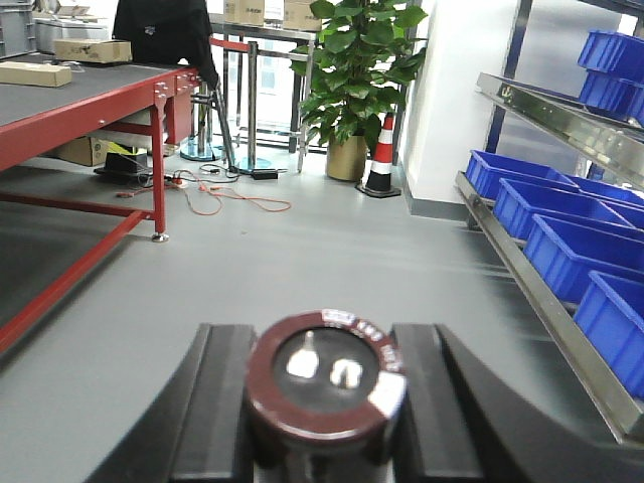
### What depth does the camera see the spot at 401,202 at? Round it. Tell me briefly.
3.2 m or so.

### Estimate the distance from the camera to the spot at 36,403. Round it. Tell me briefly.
It's about 1.5 m away.

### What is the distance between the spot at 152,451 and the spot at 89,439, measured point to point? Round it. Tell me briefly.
Around 1.5 m.

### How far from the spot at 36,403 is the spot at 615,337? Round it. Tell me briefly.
Best guess: 1.6 m.

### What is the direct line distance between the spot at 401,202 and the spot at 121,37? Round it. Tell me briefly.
Just about 1.9 m.

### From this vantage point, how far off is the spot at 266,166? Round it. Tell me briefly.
I'd say 3.6 m.

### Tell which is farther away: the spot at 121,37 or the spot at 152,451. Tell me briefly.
The spot at 121,37 is the more distant one.

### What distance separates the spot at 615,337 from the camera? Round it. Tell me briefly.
Around 1.3 m.

